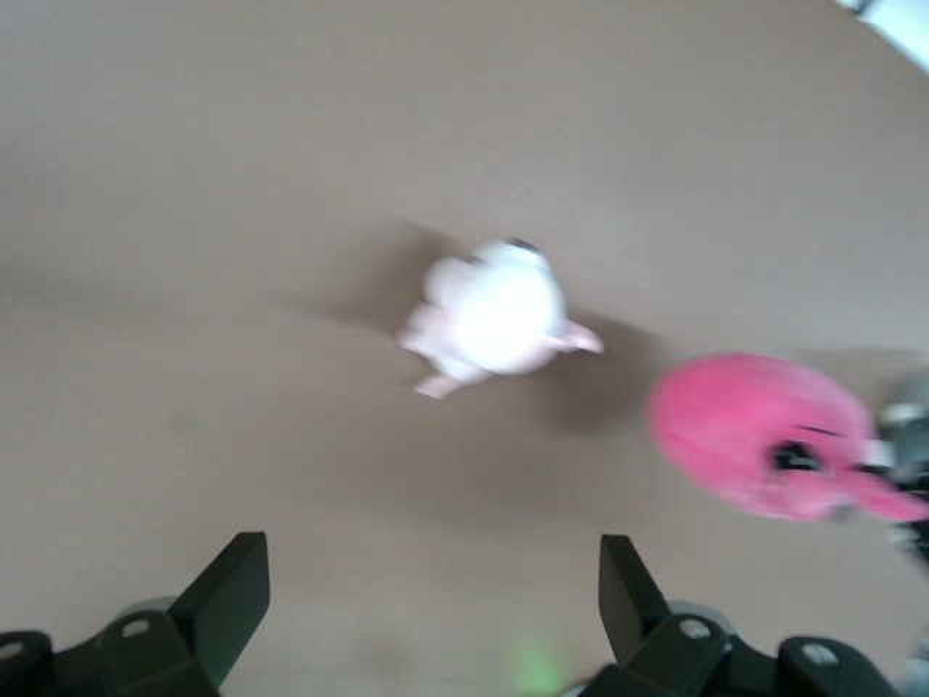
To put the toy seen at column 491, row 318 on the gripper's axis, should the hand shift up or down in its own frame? up
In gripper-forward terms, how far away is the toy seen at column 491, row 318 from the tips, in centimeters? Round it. 29
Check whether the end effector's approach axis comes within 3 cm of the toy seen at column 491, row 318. No.
